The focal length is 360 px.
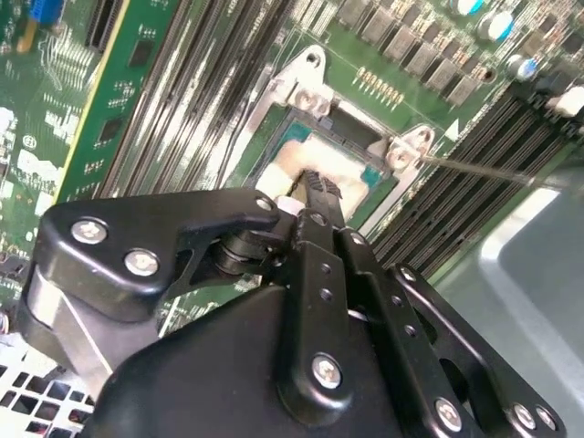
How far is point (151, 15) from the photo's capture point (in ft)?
0.36

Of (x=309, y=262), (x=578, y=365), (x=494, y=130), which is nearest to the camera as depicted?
(x=309, y=262)

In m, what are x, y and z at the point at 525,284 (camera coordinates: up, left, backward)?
(-0.029, -0.102, -0.155)

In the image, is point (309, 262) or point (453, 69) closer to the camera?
point (309, 262)

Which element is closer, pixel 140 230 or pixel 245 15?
pixel 140 230

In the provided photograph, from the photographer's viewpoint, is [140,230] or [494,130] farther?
[494,130]

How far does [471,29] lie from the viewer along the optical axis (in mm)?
131

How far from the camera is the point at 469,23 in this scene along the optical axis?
13.0 centimetres

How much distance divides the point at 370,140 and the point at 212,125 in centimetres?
6.5

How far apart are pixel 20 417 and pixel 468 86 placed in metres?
0.30

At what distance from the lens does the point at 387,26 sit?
0.12 meters

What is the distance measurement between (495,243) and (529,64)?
0.272 feet

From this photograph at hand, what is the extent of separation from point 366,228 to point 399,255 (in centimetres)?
2.5

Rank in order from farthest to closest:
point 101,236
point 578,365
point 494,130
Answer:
point 494,130 → point 578,365 → point 101,236

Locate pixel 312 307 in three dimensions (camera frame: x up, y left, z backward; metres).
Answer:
(-0.019, -0.005, -0.075)

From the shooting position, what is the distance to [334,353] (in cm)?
6.6

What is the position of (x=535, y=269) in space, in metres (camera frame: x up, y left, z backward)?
(-0.023, -0.106, -0.155)

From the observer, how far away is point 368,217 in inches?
6.69

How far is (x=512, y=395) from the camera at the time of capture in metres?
0.09

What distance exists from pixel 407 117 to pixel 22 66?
14.9 cm

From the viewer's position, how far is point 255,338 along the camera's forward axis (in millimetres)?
69

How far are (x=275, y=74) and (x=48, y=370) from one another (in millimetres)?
231

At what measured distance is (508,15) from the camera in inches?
4.82
